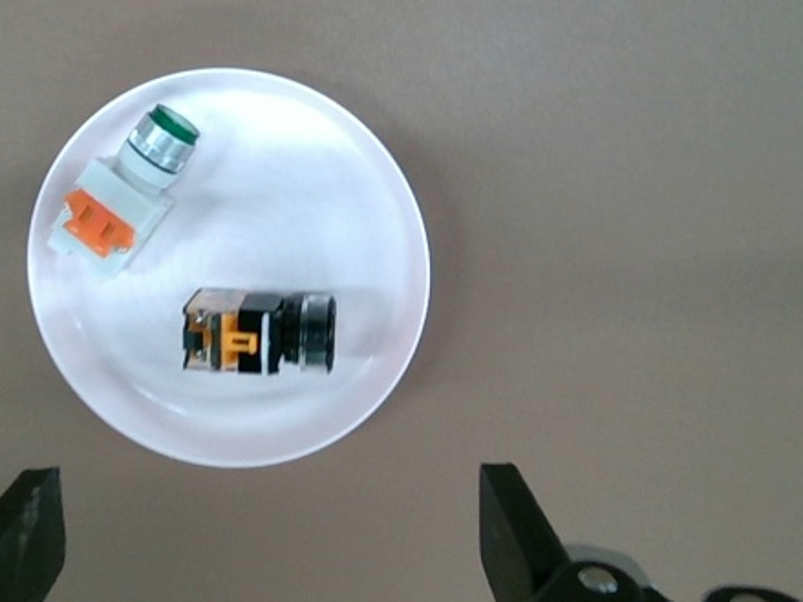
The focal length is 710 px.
Which border of the frame, right or left, lies nearest the orange switch?
[A] left
[B] right
[A]

Does dragging the orange switch rightward take it away from the middle of the image?
[A] no
[B] yes
[A]

